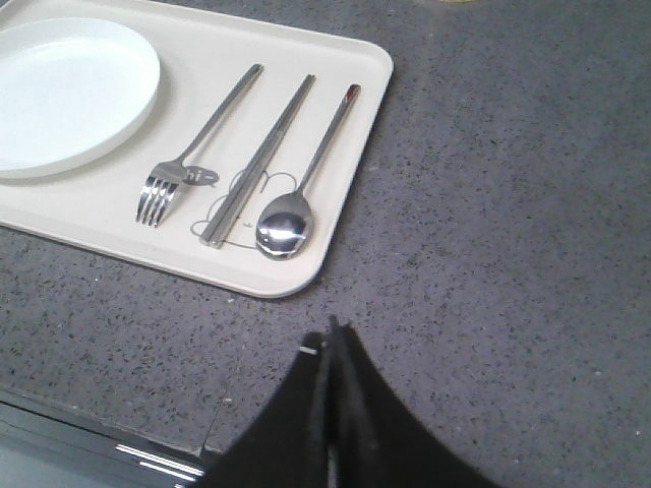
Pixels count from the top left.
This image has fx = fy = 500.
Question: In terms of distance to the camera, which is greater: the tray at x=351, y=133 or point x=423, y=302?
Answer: The tray at x=351, y=133.

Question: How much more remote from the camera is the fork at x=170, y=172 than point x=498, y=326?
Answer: ~5.4 centimetres.

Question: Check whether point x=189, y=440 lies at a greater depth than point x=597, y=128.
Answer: No.

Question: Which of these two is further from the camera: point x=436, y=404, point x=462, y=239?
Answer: Point x=462, y=239.

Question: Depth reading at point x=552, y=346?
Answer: ~30.0 centimetres.

